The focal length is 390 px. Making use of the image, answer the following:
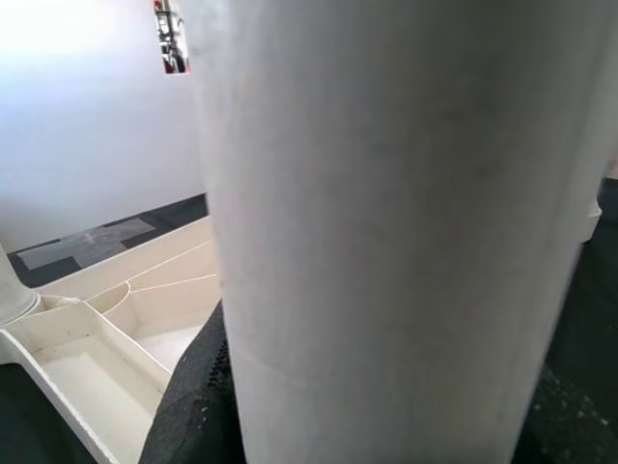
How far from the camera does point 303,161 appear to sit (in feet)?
0.145

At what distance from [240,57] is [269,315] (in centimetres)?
3.3

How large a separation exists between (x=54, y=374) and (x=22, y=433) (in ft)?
0.121

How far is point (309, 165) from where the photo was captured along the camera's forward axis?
0.044 meters

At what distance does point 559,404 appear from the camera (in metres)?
0.063

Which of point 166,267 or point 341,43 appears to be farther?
point 166,267

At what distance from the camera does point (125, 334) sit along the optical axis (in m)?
0.272

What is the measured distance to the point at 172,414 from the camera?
0.060 m

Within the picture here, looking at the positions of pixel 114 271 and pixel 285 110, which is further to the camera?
pixel 114 271

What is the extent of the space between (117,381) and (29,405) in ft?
0.177

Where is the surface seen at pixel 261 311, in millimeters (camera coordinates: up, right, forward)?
(-12, -7, 56)

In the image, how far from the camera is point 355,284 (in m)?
0.049

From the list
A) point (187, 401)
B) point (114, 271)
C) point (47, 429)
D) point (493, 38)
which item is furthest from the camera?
point (114, 271)

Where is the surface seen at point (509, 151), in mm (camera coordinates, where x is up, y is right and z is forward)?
(8, 22, 42)

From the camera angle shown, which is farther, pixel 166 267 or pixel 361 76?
pixel 166 267

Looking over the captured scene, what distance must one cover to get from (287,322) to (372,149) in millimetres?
26

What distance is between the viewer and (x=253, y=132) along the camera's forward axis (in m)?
0.046

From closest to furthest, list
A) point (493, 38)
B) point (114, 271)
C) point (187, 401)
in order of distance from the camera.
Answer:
point (493, 38), point (187, 401), point (114, 271)

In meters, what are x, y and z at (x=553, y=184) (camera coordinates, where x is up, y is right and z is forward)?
(0.005, 0.028, 0.045)

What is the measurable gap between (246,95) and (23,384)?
0.312 metres

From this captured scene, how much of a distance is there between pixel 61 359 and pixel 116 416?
0.073 metres

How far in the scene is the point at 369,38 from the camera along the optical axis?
0.128 feet

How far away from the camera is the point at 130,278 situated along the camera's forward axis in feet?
1.122
